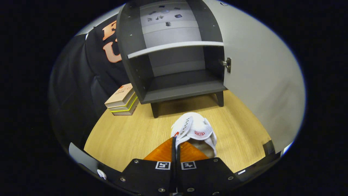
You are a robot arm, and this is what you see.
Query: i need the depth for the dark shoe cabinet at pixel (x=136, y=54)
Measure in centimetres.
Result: 22.1
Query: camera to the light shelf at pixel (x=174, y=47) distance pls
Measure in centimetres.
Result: 21.7
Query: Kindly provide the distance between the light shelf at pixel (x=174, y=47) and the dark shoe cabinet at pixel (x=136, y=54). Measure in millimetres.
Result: 120
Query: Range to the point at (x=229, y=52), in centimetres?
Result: 20.7
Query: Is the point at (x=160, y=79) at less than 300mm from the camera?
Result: No
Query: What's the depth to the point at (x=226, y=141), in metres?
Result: 0.248
